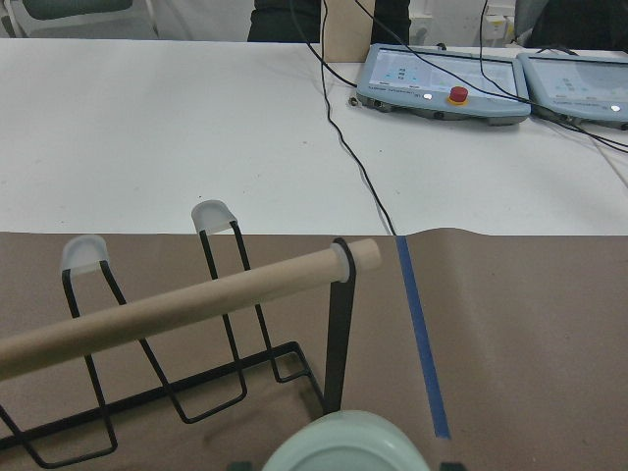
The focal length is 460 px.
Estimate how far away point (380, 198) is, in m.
0.651
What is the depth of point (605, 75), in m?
0.884
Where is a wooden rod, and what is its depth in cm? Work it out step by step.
Position in the image: (187, 299)
Edges: (165, 293), (175, 328)
Apparent size = sqrt((175 - 165)^2 + (328 - 293)^2) = 36 px
Physical size ≈ 1.4 cm
Distance from the camera = focal length * physical size / apparent size = 460 * 1.4 / 36 = 17.9 cm
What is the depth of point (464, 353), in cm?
36.0
